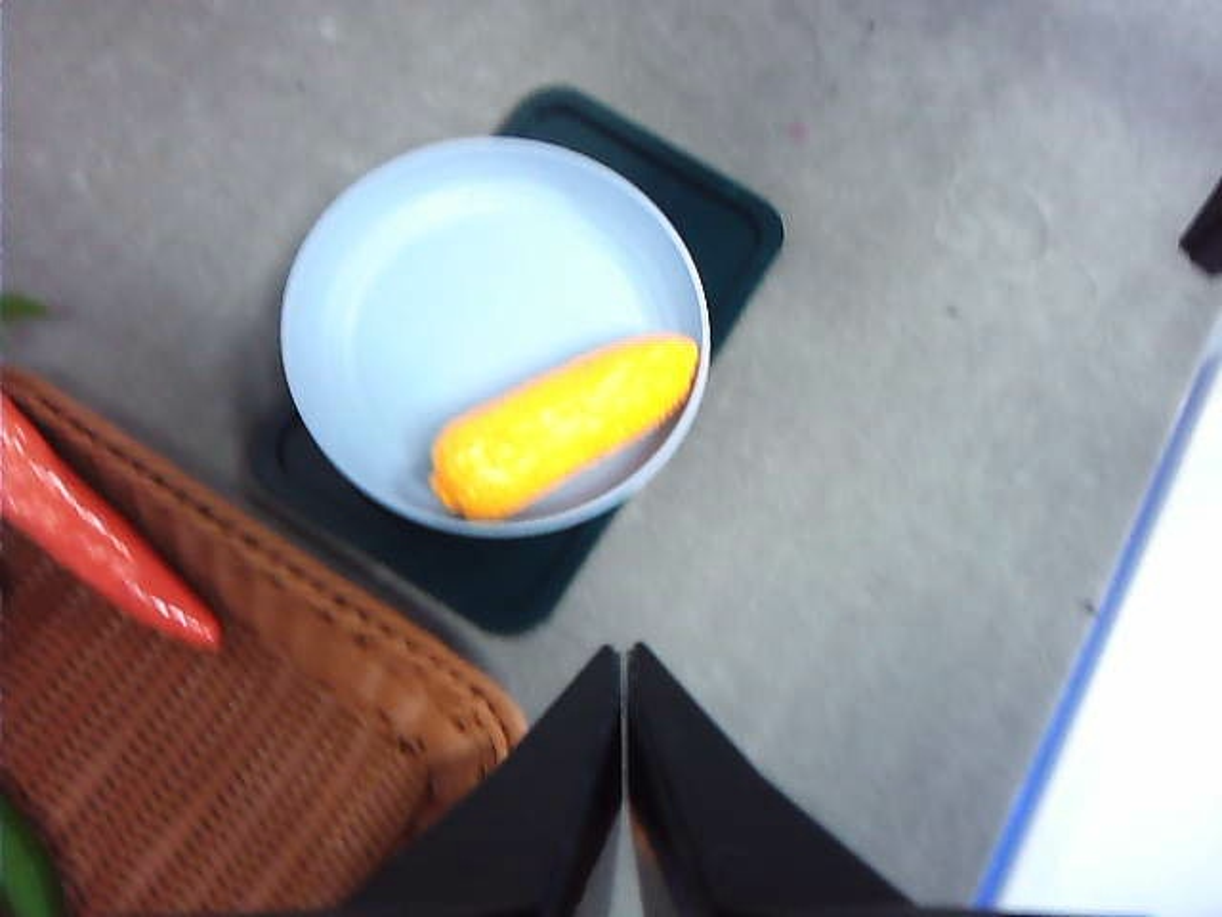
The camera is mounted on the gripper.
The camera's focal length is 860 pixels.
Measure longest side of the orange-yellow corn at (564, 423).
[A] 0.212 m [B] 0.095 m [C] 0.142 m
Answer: C
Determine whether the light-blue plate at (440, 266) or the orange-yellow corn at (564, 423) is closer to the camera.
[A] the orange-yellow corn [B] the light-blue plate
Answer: A
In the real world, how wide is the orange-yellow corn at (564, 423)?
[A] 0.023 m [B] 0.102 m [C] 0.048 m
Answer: C
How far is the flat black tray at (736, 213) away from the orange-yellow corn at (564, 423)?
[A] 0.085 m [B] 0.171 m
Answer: B
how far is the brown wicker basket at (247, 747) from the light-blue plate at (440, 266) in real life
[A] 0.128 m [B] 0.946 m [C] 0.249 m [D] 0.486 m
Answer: C
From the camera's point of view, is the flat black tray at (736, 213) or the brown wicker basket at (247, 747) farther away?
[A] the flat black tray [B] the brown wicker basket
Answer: A
